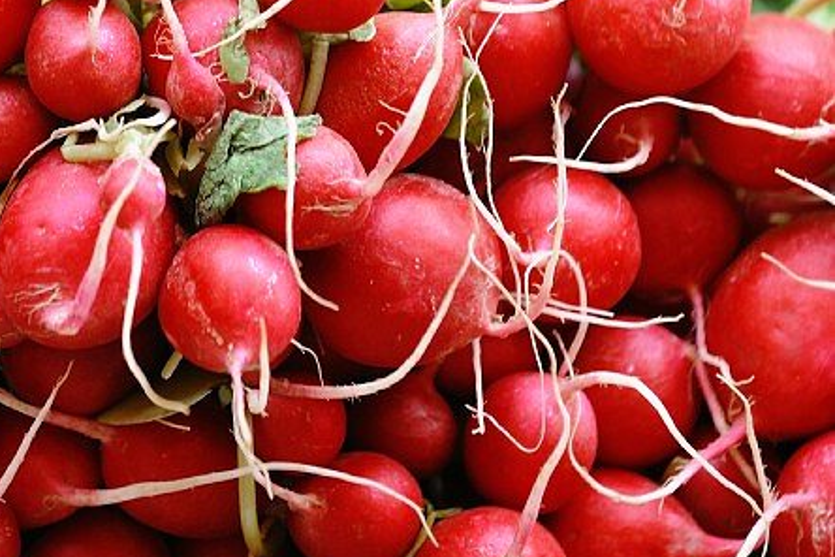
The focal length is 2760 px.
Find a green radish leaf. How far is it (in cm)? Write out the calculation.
Position in the image: (247, 160)
Endpoints: (196, 209), (313, 113)
Size in pixels = √((313 - 196)² + (209 - 113)²) = 151 px
True size ≈ 2.1 cm
Distance from the camera = focal length · true size / size in pixels = 2760 · 2.1 / 151 = 38.4 cm
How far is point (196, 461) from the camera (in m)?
0.39
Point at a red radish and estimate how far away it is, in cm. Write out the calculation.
Position in the image: (409, 275)
Endpoints: (335, 347), (478, 211)
Size in pixels = √((478 - 335)² + (347 - 211)²) = 197 px
True size ≈ 2.8 cm
Distance from the camera = focal length · true size / size in pixels = 2760 · 2.8 / 197 = 39.2 cm
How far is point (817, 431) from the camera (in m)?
0.41
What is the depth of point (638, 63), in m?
0.41
